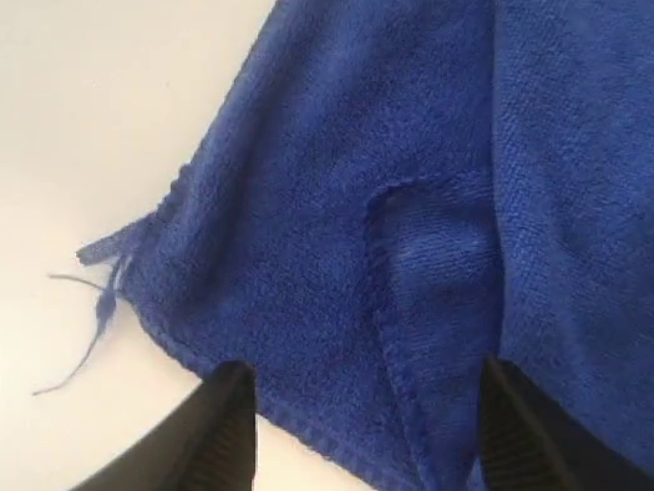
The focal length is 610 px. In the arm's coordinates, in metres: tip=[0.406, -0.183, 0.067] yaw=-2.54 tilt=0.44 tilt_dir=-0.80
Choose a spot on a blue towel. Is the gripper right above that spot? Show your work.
Blue towel: at (450, 168)
Where the gripper would land: (376, 375)
Gap right in the picture ~ 0.019 m
Gap up in the picture ~ 0.055 m
Picture right, in the arm's axes = (cos(yaw), sin(yaw)) = (cos(-2.54), sin(-2.54)) = (-0.824, -0.566)
Picture up, in the arm's axes = (-sin(yaw), cos(yaw)) = (0.566, -0.824)
Move = gap right * picture right + gap up * picture up = 0.019 * (-0.824, -0.566) + 0.055 * (0.566, -0.824) = (0.015, -0.056) m
New position = tip + move = (0.406, -0.183) + (0.015, -0.056) = (0.421, -0.239) m
Distance to move = sqrt(0.015**2 + (-0.056)**2) = 0.058 m
Lined up (within 0.02 m)? 0.058 >= 0.02, so no
